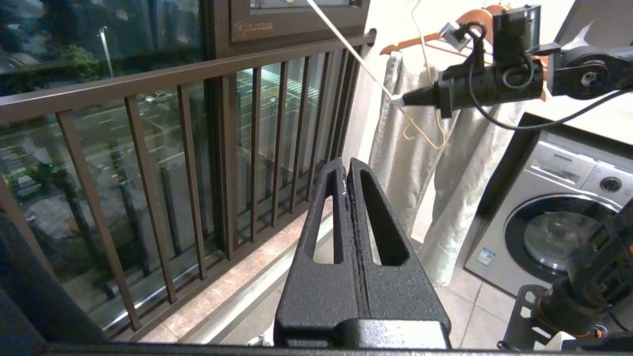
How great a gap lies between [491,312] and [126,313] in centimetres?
161.7

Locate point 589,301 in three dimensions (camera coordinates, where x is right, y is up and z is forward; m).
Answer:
(0.475, -0.202, 0.551)

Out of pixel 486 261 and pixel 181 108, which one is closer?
pixel 181 108

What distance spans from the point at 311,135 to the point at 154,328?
0.934m

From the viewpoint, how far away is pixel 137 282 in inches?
39.39

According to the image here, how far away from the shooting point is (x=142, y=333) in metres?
1.034

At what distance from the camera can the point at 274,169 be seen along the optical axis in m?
1.275

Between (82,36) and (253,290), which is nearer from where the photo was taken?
(82,36)

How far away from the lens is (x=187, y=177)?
0.968 meters

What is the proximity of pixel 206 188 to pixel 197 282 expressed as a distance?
0.379 m

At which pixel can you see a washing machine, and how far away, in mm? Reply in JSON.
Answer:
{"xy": [559, 217], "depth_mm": 1425}

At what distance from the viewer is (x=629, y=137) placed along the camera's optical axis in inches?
48.21

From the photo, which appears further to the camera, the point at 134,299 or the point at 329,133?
the point at 329,133

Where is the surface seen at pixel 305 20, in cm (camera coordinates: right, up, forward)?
(-3.4, 57.8, 112.8)

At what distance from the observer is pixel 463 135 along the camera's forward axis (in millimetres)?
913

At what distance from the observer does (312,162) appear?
1.490 m

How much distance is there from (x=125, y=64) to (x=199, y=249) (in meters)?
0.647

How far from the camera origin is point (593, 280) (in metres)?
0.533
